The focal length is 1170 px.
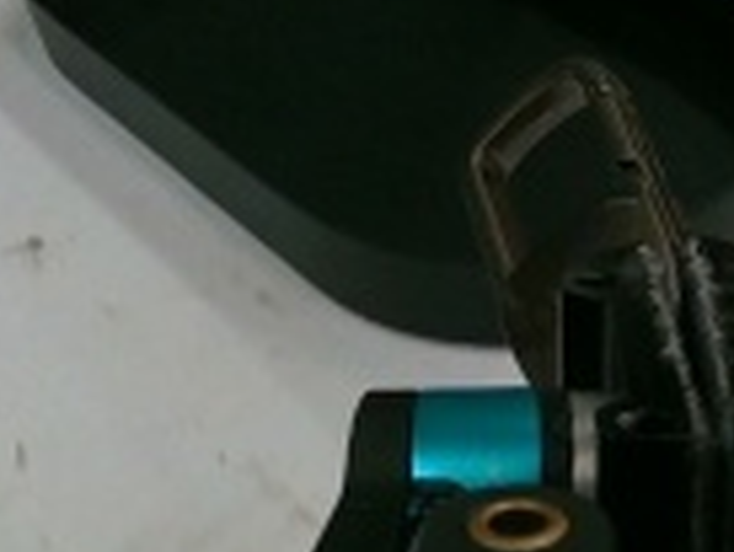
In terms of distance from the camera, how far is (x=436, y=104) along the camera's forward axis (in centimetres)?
37.2

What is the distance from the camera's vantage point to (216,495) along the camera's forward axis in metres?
0.274

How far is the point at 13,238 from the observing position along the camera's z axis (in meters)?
0.360

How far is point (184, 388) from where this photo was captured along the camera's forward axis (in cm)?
30.2

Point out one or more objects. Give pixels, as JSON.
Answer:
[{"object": "metal carabiner clip", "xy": [575, 211]}]

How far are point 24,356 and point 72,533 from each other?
64 millimetres

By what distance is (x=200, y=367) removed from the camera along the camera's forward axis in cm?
30.7

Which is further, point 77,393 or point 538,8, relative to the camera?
point 538,8

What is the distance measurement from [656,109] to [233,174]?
128mm

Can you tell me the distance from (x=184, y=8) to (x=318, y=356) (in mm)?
183

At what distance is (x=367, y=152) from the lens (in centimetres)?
36.0

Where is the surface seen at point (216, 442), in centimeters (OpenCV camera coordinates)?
(-3.5, 4.0, 28.7)

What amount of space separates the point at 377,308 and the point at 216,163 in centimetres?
6.3

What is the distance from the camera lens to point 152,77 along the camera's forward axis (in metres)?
0.407

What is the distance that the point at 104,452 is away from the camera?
0.290 metres

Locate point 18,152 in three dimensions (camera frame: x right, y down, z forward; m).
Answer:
(-0.105, -0.037, 0.392)

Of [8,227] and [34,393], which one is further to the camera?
[8,227]
